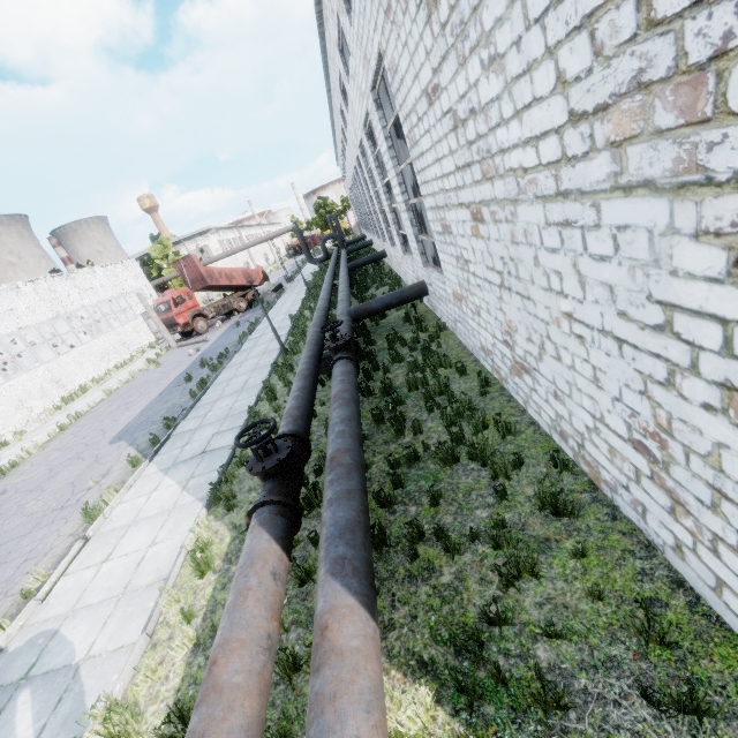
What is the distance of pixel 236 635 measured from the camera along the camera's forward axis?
331 cm

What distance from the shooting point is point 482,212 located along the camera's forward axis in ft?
17.5

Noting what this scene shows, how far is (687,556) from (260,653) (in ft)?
13.1

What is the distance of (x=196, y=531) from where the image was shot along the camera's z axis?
6941mm

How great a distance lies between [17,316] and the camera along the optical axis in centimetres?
2342

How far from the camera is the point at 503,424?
6.18 m

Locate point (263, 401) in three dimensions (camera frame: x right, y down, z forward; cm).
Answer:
(-337, 105, 1178)

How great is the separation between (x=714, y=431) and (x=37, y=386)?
3084 centimetres

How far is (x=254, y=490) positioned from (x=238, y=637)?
442 centimetres

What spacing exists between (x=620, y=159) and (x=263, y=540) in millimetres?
4847

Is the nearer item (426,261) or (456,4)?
(456,4)

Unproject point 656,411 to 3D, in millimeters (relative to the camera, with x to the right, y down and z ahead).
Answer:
(2417, 354, 3100)

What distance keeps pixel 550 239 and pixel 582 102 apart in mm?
1299

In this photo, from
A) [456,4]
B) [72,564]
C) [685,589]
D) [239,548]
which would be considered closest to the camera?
[685,589]

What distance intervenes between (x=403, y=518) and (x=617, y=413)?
3.23m

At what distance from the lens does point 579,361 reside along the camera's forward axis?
4.10m

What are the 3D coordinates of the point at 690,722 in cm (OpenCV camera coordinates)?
(242, 267, 278)

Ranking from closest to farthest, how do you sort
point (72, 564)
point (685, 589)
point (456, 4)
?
point (685, 589)
point (456, 4)
point (72, 564)

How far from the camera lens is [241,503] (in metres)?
7.33

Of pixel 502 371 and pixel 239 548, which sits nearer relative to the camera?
pixel 239 548

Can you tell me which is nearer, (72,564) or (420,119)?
(420,119)

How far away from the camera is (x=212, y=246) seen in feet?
193

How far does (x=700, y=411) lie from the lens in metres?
2.62
